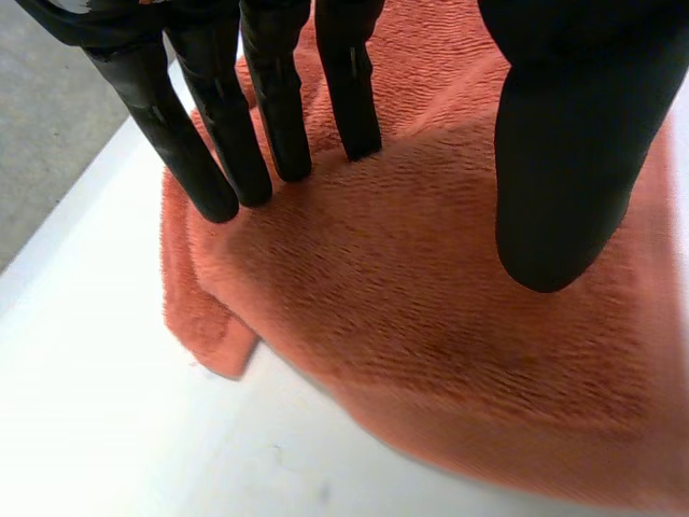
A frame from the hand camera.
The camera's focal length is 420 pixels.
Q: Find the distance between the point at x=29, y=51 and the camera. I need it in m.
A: 0.507 meters
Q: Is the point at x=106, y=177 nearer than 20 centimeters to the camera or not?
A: No
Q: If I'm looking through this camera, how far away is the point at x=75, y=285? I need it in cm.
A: 34.0 centimeters
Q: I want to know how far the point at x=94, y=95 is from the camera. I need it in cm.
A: 55.9 centimeters
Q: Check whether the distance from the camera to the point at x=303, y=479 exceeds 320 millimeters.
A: No
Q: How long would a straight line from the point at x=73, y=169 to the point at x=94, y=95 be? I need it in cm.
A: 10.3 centimeters
